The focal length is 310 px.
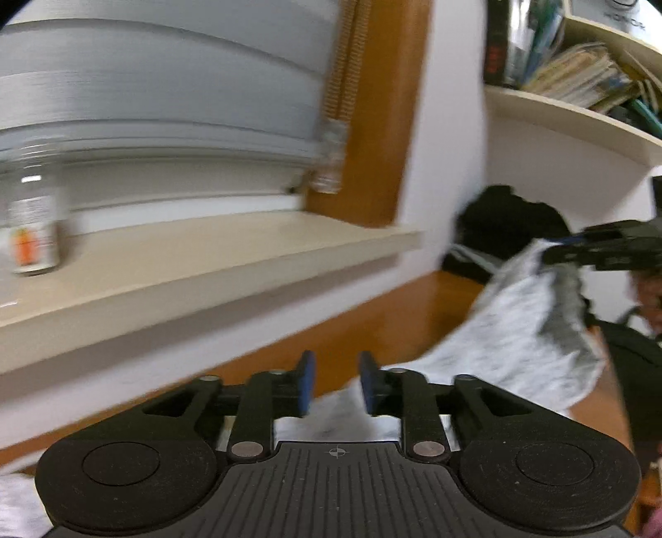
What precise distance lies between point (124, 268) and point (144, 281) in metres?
0.026

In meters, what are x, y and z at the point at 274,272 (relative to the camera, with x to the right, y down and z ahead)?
(-0.047, -0.008, 0.229)

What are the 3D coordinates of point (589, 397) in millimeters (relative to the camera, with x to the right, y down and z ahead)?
(321, 146, 274)

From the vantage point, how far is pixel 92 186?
0.192 meters

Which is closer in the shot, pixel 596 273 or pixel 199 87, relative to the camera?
pixel 199 87

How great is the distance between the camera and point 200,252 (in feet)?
0.687

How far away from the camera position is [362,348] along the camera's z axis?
1.101ft

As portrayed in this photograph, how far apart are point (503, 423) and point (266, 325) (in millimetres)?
262

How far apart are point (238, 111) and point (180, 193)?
0.099 meters

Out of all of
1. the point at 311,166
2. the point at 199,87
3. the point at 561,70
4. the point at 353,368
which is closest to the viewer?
the point at 199,87

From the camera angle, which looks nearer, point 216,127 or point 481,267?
point 216,127

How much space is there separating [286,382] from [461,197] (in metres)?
0.680

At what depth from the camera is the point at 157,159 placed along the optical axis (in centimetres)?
22.4

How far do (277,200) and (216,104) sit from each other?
0.534 feet

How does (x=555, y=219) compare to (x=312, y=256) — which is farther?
(x=555, y=219)

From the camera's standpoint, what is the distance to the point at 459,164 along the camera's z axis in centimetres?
59.6

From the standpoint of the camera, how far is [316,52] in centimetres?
29.4

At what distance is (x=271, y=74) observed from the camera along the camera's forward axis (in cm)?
26.6

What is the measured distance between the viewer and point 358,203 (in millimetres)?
369

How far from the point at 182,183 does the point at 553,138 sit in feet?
3.120

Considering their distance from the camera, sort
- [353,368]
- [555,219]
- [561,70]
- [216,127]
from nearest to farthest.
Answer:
1. [216,127]
2. [353,368]
3. [561,70]
4. [555,219]

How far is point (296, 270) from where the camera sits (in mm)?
248

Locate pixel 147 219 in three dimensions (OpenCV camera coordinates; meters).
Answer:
(-0.182, -0.060, 0.253)
